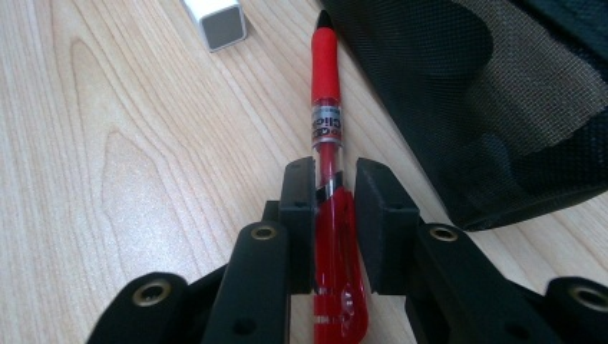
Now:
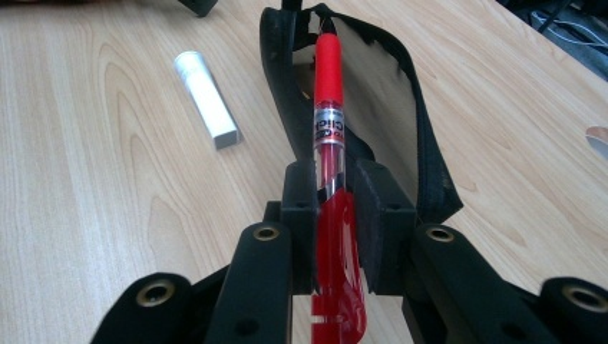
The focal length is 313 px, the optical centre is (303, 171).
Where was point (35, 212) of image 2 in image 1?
out of view
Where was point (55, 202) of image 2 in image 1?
out of view
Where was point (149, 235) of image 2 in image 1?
[105, 196]
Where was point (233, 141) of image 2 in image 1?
[236, 32]
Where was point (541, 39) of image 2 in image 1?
out of view
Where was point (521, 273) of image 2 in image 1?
out of view
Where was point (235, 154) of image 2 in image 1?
[243, 54]
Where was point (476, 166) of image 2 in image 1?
out of view
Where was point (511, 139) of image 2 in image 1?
out of view
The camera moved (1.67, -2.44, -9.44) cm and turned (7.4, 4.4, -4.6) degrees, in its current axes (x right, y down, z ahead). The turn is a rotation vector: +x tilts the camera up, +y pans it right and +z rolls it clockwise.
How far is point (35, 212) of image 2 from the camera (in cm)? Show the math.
Match in image 1: out of view, so can't triangulate
Depth ≈ 20.0 cm
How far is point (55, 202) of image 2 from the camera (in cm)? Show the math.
Match in image 1: out of view, so can't triangulate
Depth ≈ 20.5 cm
